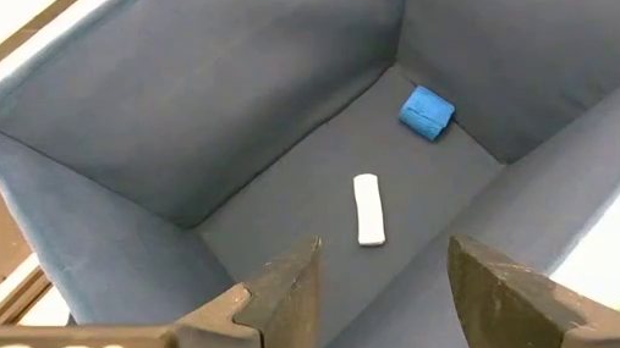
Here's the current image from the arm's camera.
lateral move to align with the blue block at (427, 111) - 7.7 cm right
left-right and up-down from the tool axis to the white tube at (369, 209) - 0.8 cm right, 12.4 cm down
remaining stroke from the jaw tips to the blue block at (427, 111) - 37.3 cm
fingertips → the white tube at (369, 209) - 33.6 cm
